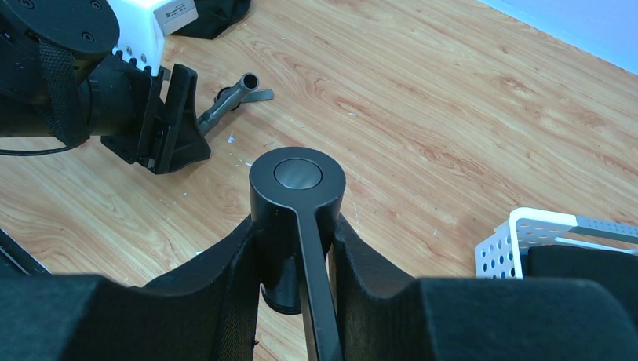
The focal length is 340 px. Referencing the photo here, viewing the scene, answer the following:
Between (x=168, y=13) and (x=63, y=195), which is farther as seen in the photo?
(x=63, y=195)

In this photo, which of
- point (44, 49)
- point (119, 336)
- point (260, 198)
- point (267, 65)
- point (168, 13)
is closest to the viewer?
point (119, 336)

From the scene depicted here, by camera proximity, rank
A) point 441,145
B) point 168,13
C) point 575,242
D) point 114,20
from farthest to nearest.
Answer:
point 441,145 → point 575,242 → point 168,13 → point 114,20

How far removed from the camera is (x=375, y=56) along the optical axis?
50.0cm

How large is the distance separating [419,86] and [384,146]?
0.121m

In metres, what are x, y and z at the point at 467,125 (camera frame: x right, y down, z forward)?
(0.201, -0.075, 0.459)

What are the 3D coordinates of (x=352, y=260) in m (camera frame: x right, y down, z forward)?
(0.009, 0.021, 0.092)

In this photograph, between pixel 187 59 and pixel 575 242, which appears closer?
pixel 575 242

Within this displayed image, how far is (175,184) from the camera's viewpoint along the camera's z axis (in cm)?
37.8

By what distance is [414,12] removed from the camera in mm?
554

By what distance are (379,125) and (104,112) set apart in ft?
1.015

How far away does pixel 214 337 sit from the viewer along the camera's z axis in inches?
2.93

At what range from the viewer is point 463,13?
0.567m

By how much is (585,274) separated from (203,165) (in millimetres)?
398

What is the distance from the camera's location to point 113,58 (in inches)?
10.87

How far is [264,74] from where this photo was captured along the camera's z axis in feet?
1.516

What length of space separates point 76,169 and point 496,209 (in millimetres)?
490

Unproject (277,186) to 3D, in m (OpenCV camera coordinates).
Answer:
(-0.013, 0.002, 0.102)

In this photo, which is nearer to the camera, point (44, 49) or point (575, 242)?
point (44, 49)

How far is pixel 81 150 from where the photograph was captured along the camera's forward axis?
1.260 ft

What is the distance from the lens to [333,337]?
0.256 feet

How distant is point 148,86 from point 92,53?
0.091m

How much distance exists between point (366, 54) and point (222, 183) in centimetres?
28.6
